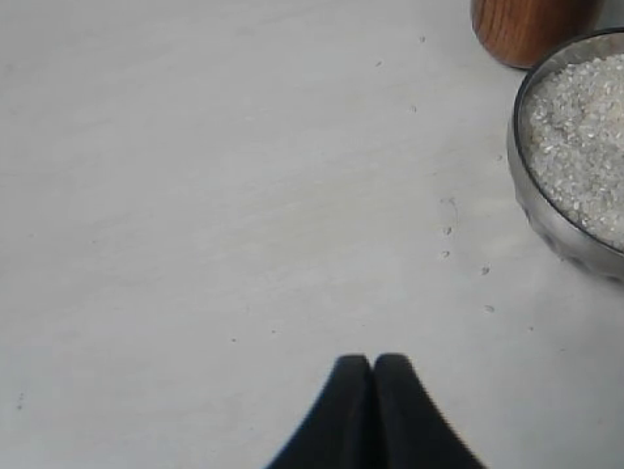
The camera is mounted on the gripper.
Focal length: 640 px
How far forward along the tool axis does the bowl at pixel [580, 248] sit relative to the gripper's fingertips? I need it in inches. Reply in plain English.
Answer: The gripper's remaining advance to be level with the bowl at pixel [580, 248] is 6.5in.
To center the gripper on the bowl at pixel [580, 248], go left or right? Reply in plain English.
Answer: To line up with the bowl at pixel [580, 248], the gripper must shift right.
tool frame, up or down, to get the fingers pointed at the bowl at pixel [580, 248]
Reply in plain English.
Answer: To aim directly at the bowl at pixel [580, 248], the end effector must shift, in its own frame, down.
